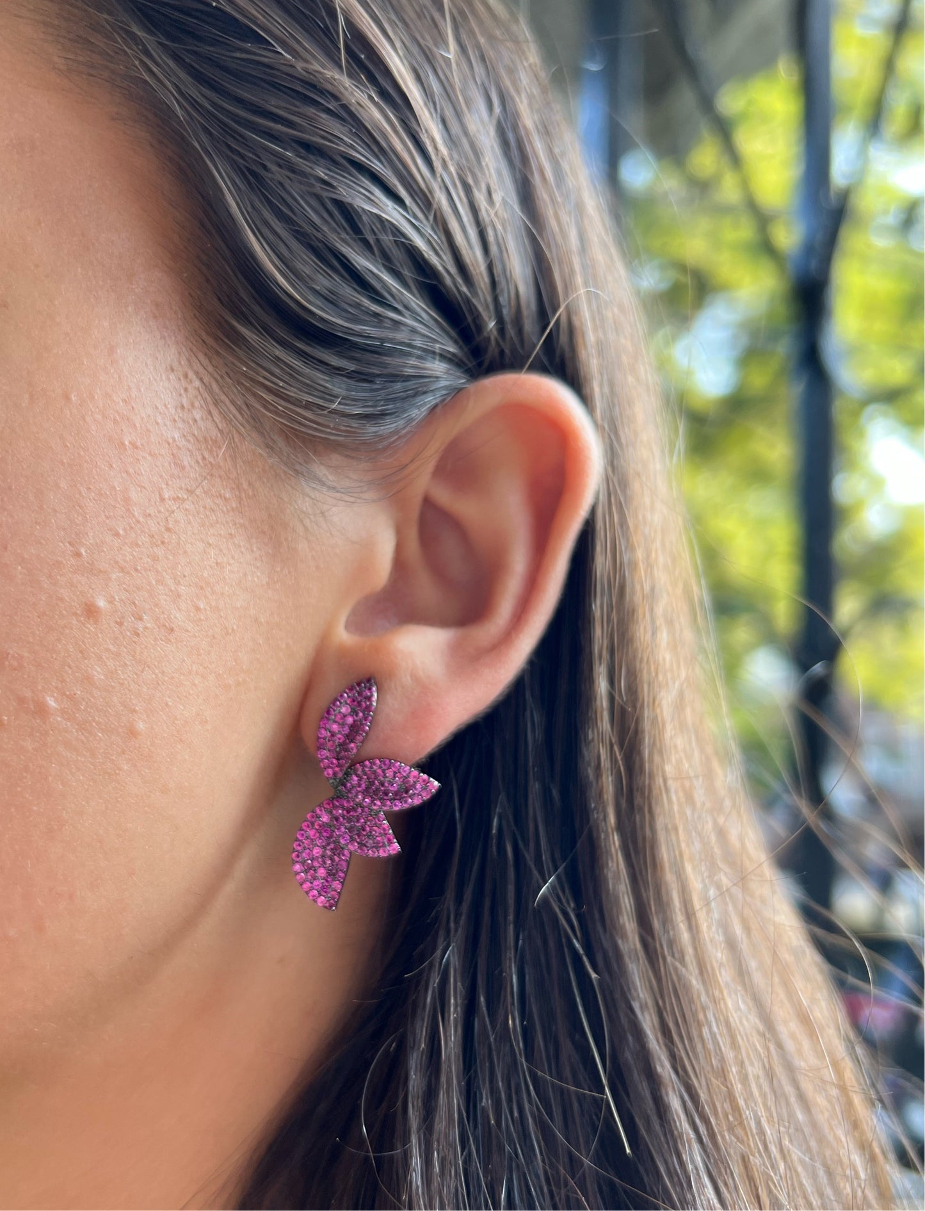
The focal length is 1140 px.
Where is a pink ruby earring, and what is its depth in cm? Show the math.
Position in the image: (353, 798)
Edge pixels: (326, 907), (374, 682)
Apparent span = sqrt((374 - 326)^2 + (907 - 682)^2) = 230 px
Real span: about 3.5 cm
Distance from the camera = focal length * real span / apparent span = 1140 * 3.5 / 230 = 17.3 cm
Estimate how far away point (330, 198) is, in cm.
17.4
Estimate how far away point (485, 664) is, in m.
0.18
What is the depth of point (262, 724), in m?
0.17
